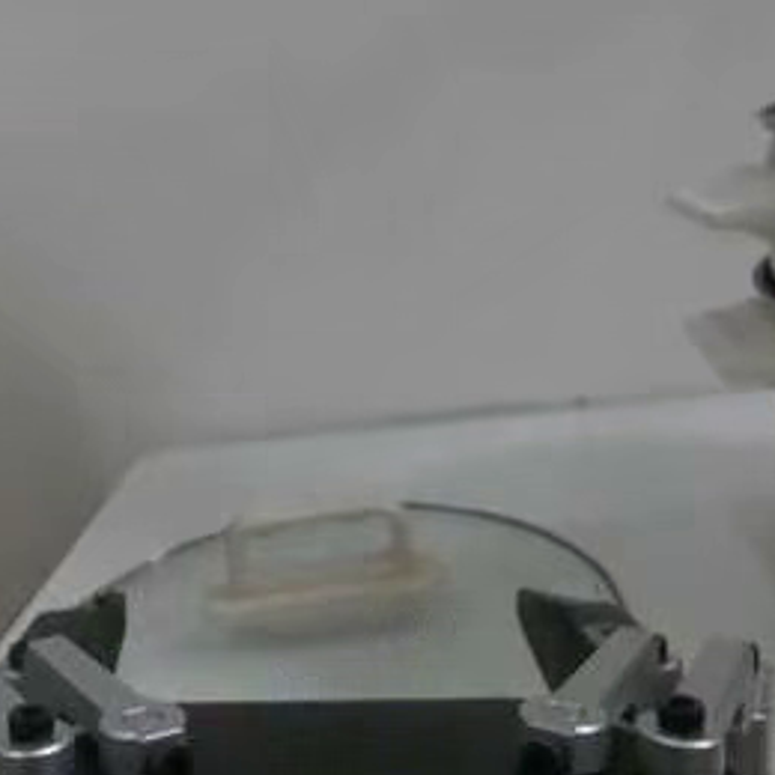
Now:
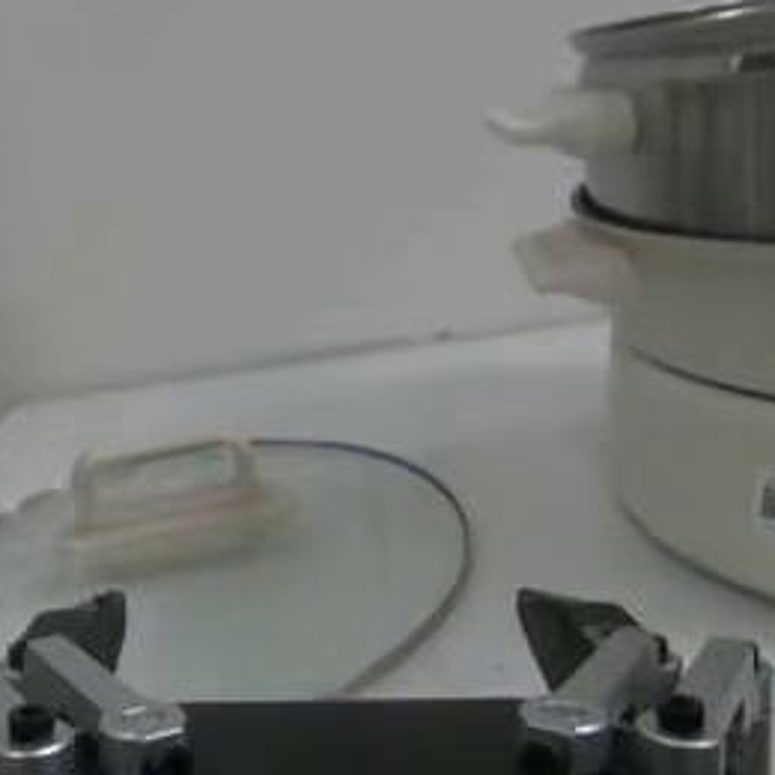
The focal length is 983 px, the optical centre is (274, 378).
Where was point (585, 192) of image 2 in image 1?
[769, 271]
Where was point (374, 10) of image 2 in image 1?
[526, 70]
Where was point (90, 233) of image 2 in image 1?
[229, 285]
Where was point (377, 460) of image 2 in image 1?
[524, 532]
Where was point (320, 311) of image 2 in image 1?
[456, 370]
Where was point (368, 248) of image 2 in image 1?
[508, 309]
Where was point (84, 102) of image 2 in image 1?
[231, 156]
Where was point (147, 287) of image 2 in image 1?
[283, 340]
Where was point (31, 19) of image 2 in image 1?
[183, 75]
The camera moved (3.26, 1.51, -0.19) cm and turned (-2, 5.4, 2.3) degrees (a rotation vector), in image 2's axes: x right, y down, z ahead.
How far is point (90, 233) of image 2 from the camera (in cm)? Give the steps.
In image 1: (229, 285)
Lens distortion: small
With the camera's turn undone = (229, 285) rotated by (2, -5.4, -2.3) degrees = (131, 253)
Shift in x = 131 - 90 = 41 px
Pixels from centre = 131 - 274 = -143 px
Depth = (focal length * move right - pixels from centre * move ahead) / shift = (983 * 3.26 - (-143) * (-0.19)) / 41 = (3204.58 - 27.17) / 41 = 3177.41 / 41 = 77.5 cm
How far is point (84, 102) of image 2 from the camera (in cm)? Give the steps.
In image 1: (231, 156)
Lens distortion: small
With the camera's turn undone = (231, 156) rotated by (2, -5.4, -2.3) degrees = (127, 121)
Shift in x = 127 - 84 = 43 px
Pixels from centre = 127 - 274 = -147 px
Depth = (focal length * move right - pixels from centre * move ahead) / shift = (983 * 3.26 - (-147) * (-0.19)) / 43 = (3204.58 - 27.93) / 43 = 3176.65 / 43 = 73.9 cm
